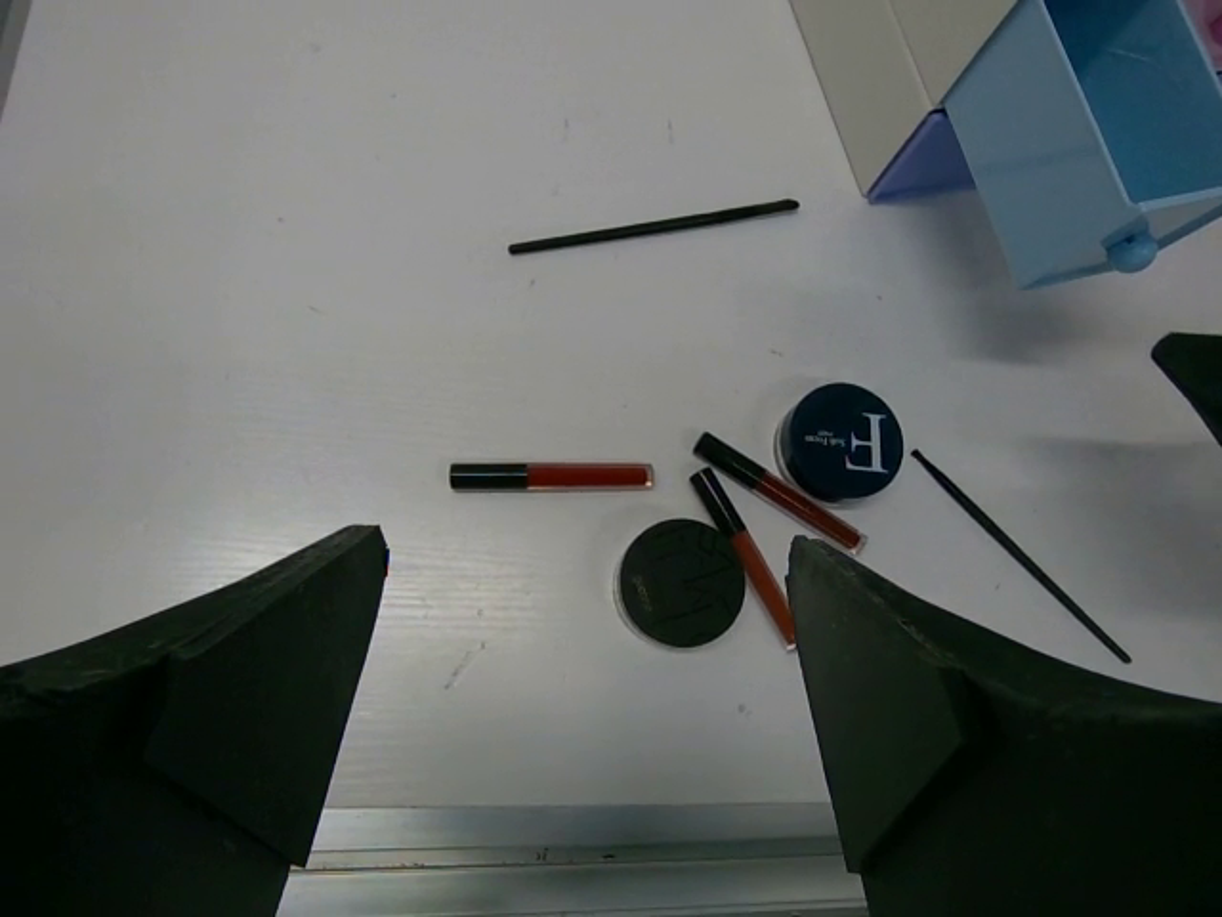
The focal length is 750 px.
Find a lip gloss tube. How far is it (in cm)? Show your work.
Position in the image: (722, 457)
Edges: (700, 442), (861, 547)
Span in the image = √((861 - 700)² + (547 - 442)²) = 192 px
Actual span ≈ 10.3 cm
Distance from the camera = focal length × actual span / span in the image = 750 × 10.3 / 192 = 40.2 cm
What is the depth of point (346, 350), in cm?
39.5
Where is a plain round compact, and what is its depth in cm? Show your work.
Position in the image: (680, 581)
Edges: (622, 559), (741, 607)
Span in the image = √((741 - 622)² + (607 - 559)²) = 128 px
Actual span ≈ 6.2 cm
Distance from the camera = focal length × actual span / span in the image = 750 × 6.2 / 128 = 36.3 cm
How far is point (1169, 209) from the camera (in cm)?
30.6
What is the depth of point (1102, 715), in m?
0.059
